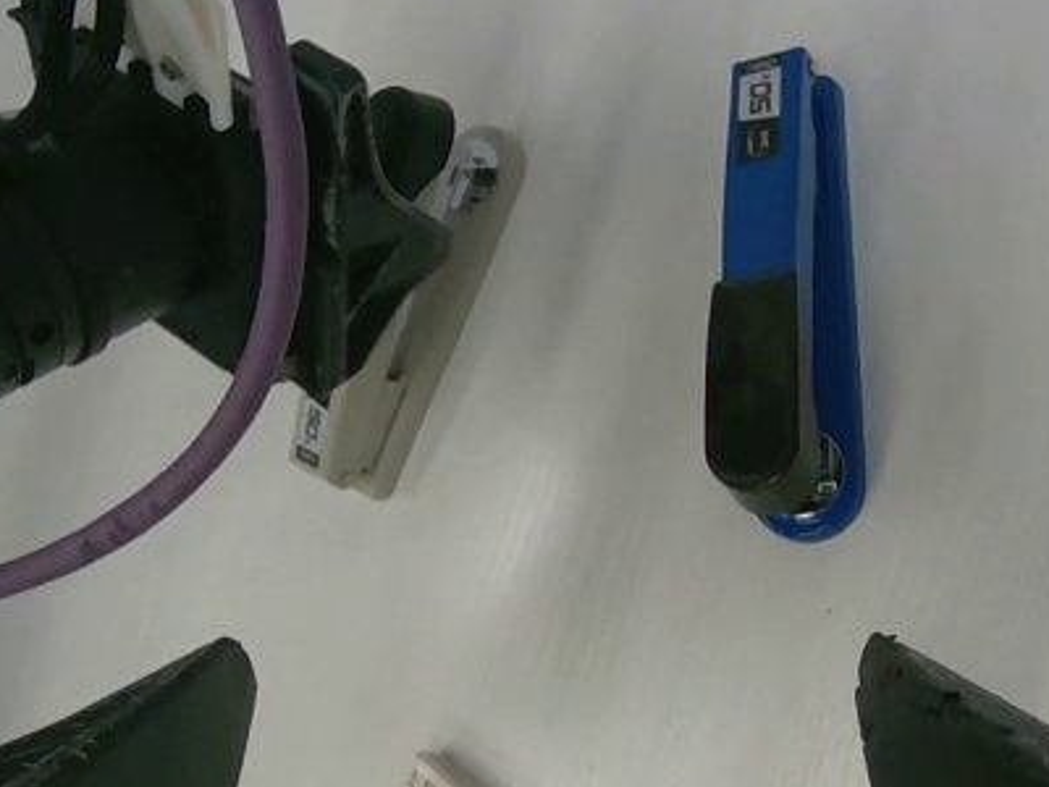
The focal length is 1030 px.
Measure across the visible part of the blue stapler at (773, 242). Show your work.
Physical span ~ 15.0 cm
Edges: (763, 57), (790, 539)
Apparent span = sqrt((790 - 763)**2 + (539 - 57)**2) = 483 px
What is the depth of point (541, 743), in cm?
36.9
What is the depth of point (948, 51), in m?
0.324
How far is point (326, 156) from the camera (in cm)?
25.6
